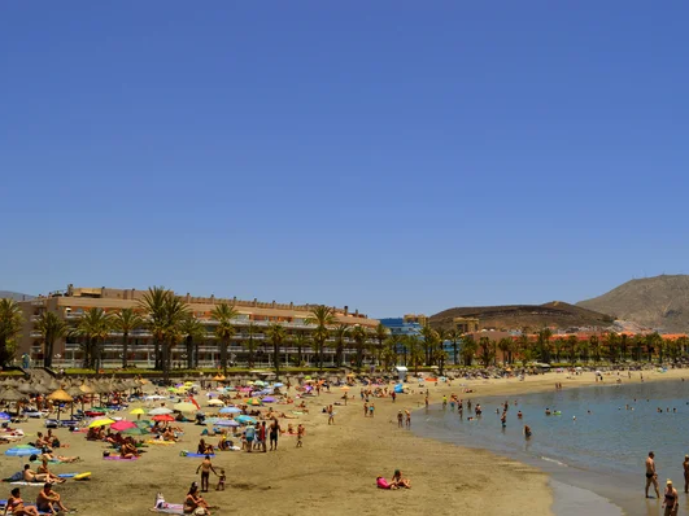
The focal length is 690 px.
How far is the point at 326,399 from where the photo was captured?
6522cm

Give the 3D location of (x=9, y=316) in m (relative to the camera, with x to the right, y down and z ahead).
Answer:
(-33.97, 6.00, 70.31)

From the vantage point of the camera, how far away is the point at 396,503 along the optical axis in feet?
69.9

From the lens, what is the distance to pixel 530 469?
99.6 feet

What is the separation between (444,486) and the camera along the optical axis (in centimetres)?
2466

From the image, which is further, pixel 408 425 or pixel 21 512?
pixel 408 425

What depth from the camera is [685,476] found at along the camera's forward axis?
25158mm

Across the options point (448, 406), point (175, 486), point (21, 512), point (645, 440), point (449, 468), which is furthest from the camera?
point (448, 406)

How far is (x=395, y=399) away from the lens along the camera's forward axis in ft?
231

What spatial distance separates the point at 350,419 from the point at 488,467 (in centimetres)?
2163

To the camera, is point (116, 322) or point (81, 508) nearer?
point (81, 508)

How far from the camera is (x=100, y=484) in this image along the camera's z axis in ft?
71.9

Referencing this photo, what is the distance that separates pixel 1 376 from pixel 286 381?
93.1 feet

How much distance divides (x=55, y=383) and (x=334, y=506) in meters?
32.8

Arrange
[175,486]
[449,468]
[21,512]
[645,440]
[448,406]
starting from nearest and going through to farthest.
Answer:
[21,512], [175,486], [449,468], [645,440], [448,406]

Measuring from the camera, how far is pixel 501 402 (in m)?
73.5

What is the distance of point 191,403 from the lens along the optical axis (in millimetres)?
37796

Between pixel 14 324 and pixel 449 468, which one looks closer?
pixel 449 468

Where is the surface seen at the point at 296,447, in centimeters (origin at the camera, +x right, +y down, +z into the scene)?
(-236, 936, 3385)

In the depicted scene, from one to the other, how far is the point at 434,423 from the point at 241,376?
30.5 m

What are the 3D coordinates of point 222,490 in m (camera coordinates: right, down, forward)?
(-3.88, 7.42, 21.94)

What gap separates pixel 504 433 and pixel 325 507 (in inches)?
1128

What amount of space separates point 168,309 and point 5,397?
3122cm
